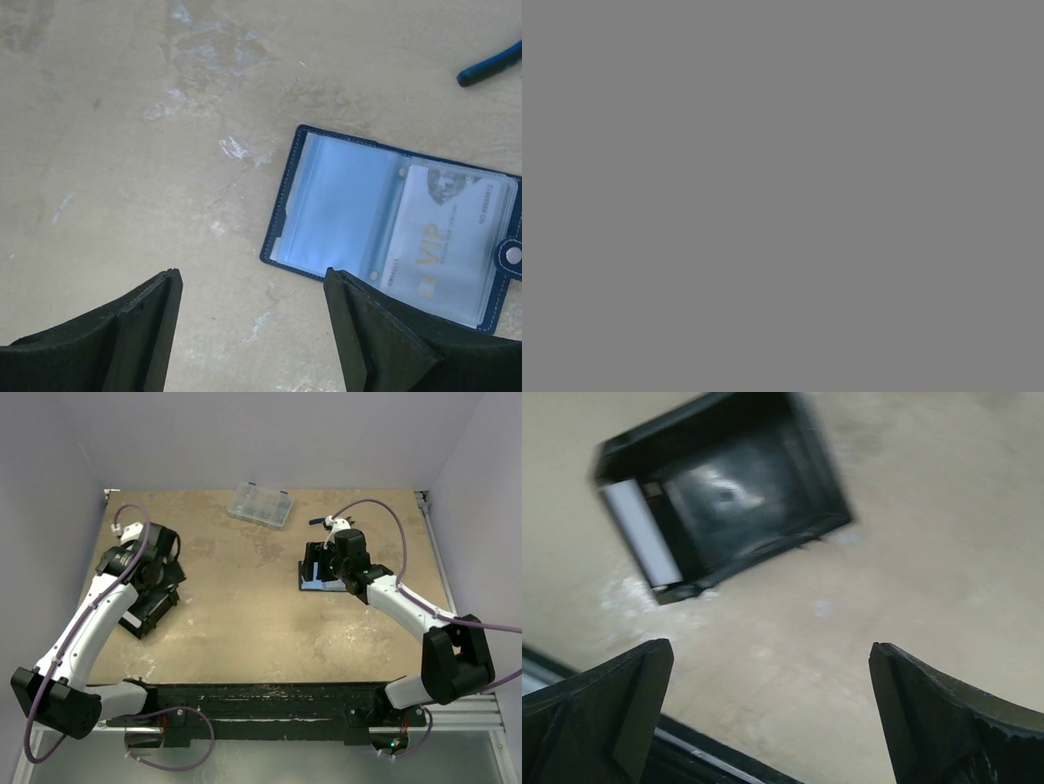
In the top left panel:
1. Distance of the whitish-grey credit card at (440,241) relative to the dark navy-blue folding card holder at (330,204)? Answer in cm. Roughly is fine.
7 cm
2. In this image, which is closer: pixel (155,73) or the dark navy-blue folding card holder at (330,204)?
the dark navy-blue folding card holder at (330,204)
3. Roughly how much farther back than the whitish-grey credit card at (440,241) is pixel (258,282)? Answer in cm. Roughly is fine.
4 cm
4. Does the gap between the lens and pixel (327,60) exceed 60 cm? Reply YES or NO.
NO
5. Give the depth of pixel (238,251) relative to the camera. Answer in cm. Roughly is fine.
27 cm
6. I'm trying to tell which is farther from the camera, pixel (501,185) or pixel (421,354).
pixel (501,185)
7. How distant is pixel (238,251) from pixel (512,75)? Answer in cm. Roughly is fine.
23 cm
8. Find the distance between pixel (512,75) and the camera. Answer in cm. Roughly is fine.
24 cm
